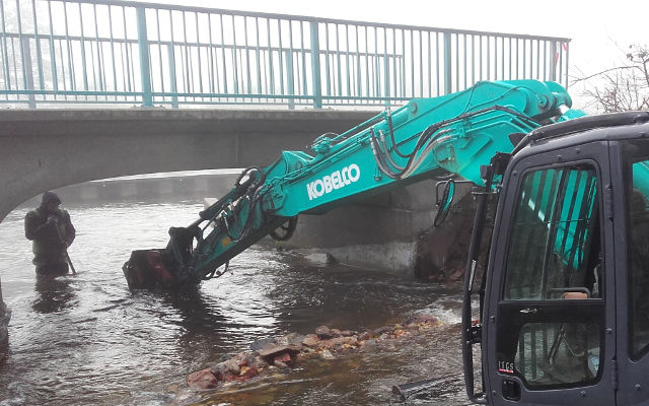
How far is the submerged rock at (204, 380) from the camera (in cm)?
502.3
